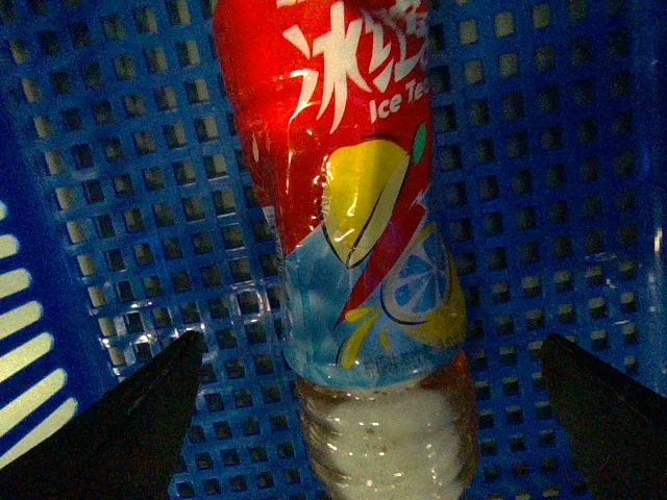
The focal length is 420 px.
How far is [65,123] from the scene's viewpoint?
161 mm

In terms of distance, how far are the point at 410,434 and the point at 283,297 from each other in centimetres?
5.7

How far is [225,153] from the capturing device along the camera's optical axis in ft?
0.53

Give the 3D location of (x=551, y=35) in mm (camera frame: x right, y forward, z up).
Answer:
(80, 151, 81)

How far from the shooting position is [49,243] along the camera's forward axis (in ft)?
0.56

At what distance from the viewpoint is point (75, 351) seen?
6.92 inches

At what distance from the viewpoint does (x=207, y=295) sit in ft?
0.57

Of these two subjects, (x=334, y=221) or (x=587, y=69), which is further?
(x=587, y=69)

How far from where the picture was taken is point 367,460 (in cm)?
12.8

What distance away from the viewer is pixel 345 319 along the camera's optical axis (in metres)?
0.12

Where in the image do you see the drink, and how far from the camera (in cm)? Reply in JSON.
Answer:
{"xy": [353, 229], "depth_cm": 11.2}

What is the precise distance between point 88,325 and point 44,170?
6.6 centimetres

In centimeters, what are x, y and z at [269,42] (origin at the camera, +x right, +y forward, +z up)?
(-1.6, 10.2, 5.3)

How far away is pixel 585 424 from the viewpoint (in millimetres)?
85

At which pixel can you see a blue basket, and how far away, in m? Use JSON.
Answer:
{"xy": [552, 157], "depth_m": 0.160}

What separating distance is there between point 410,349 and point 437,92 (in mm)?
98

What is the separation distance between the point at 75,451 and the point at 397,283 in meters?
0.08

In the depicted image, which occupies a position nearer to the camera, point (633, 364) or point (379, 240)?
point (379, 240)
